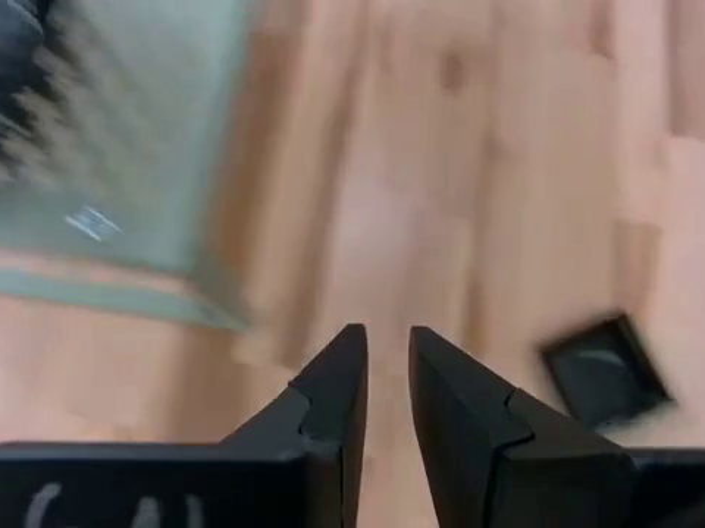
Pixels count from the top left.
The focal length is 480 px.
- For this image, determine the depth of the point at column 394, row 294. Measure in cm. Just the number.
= 30.7
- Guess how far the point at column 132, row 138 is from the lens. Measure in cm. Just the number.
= 32.9
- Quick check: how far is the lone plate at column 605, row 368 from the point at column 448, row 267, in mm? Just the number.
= 112
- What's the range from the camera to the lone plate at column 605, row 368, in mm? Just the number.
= 286
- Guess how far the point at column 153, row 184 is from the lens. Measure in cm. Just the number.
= 32.0
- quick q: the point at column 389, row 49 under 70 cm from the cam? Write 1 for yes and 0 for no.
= 1
